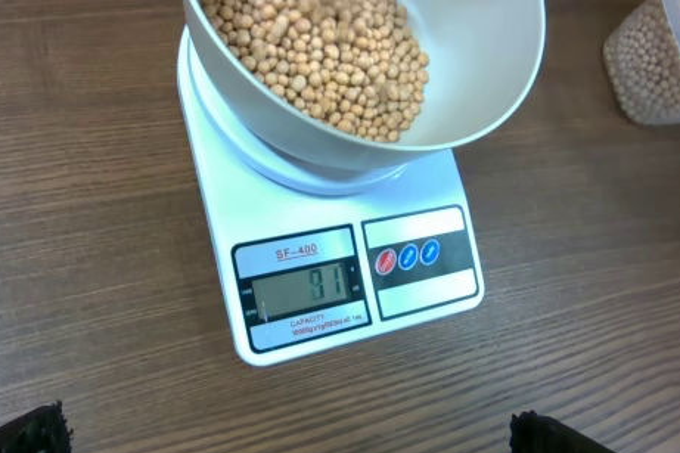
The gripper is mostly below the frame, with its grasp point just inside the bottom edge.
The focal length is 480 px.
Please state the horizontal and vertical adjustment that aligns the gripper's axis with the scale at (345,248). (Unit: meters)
right 0.024 meters, then down 0.032 meters
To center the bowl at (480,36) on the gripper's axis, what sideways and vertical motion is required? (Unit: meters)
right 0.092 meters, then up 0.071 meters
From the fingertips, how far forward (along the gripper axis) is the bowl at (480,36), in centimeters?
~20.2 centimeters
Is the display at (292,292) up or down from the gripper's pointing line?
down
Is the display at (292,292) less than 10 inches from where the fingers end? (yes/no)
yes
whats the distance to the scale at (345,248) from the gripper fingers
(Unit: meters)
~0.170 meters
